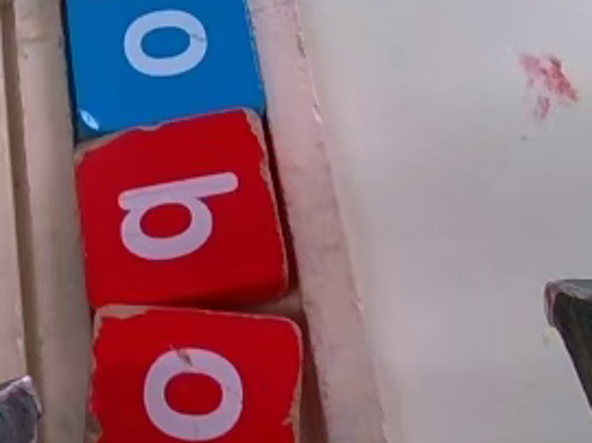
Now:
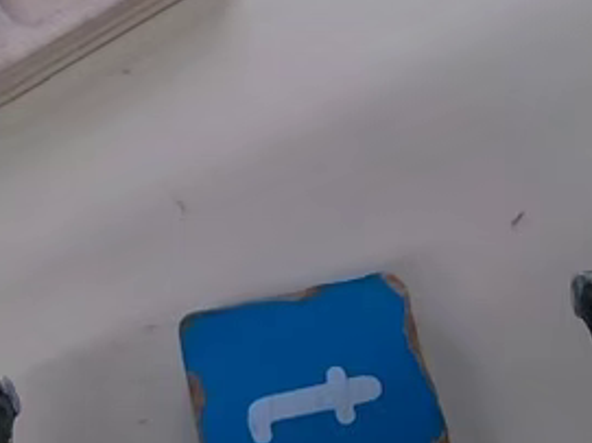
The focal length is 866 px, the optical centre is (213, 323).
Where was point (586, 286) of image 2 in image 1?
on the gripper
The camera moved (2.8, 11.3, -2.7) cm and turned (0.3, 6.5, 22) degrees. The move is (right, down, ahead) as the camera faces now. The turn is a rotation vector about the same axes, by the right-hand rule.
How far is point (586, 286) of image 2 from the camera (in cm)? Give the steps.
In image 1: it moves with the camera, so can't triangulate
Depth by eye ~ 9.8 cm
